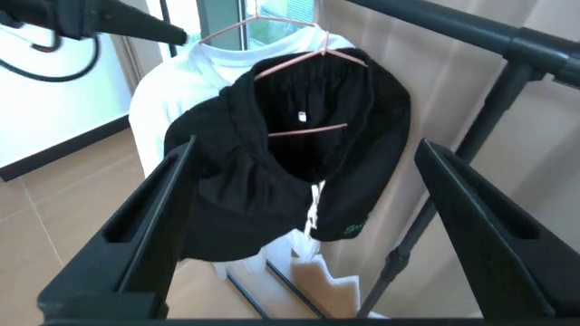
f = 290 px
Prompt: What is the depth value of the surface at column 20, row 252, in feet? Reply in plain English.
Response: The camera is 4 feet from the surface at column 20, row 252.

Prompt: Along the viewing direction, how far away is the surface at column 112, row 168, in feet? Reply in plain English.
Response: Its depth is about 6 feet.

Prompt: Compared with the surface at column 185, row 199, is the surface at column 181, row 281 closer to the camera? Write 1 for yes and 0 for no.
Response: 0

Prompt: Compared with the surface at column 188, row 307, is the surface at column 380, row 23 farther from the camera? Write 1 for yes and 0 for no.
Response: 0

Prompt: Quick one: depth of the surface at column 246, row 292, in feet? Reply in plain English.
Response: Roughly 4 feet from the viewpoint.

